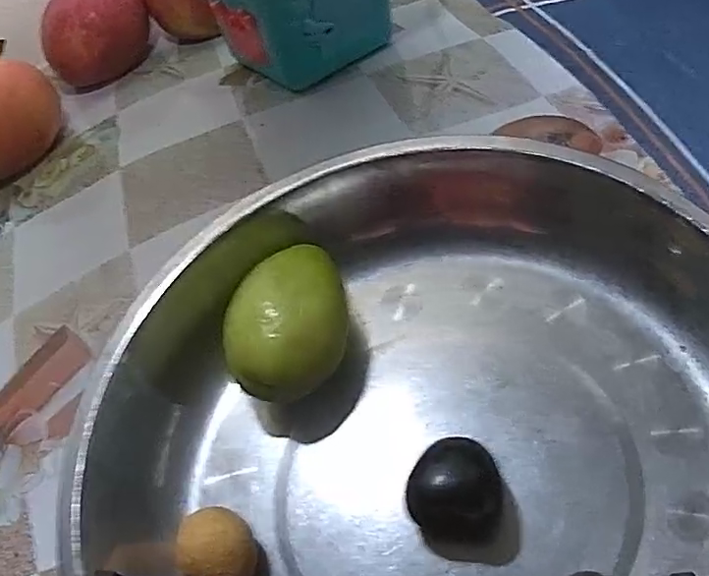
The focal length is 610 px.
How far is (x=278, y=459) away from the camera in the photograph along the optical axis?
0.610 feet

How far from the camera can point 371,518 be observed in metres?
0.17

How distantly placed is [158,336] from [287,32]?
15.9 cm

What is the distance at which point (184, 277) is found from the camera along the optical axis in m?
0.20

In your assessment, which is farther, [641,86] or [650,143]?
[641,86]

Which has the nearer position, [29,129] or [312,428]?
[312,428]

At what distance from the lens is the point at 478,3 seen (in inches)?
12.74

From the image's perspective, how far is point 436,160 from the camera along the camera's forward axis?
0.678 feet

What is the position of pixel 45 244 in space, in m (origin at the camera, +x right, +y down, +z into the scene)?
(-0.151, -0.027, 0.269)

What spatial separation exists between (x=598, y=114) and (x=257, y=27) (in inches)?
6.33

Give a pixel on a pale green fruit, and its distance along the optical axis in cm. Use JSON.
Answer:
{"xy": [286, 324], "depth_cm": 17.6}

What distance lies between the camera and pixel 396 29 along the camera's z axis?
318 mm

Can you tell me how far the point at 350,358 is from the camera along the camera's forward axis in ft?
0.66

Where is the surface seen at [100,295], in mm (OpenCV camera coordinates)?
(-107, 0, 240)

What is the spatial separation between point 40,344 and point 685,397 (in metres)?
0.25

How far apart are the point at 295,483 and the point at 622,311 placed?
0.12m

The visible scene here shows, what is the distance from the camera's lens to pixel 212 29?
1.135 ft

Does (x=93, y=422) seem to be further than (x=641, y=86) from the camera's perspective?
No
